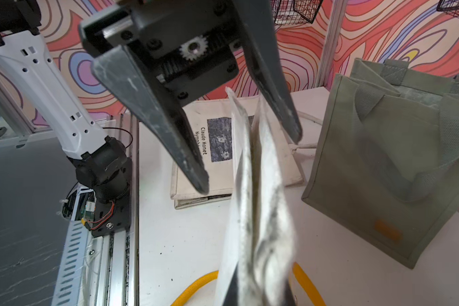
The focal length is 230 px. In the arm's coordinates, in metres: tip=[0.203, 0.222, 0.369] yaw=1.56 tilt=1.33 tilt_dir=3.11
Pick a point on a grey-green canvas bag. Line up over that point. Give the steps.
Grey-green canvas bag: pixel (417, 137)
Spot straight below the gripper: (262, 270)
Error right in the picture ≈ 0.253 m
Error up in the picture ≈ 0.238 m
Picture right, in the arm's axes = (cos(yaw), sin(yaw)) = (cos(1.56), sin(1.56)) = (0.011, 1.000)
Picture up, in the arm's axes = (-sin(yaw), cos(yaw)) = (-1.000, 0.011)
Move = error right × picture right + error up × picture up = 0.253 × (0.011, 1.000) + 0.238 × (-1.000, 0.011) = (-0.235, 0.256) m
Goal = tip + move = (0.203, 0.222) + (-0.235, 0.256) = (-0.032, 0.478) m
Length of the move = √((-0.235)² + 0.256²) = 0.348 m
Lined up to begin with (within 0.02 m)? 0.348 ≥ 0.02, so no
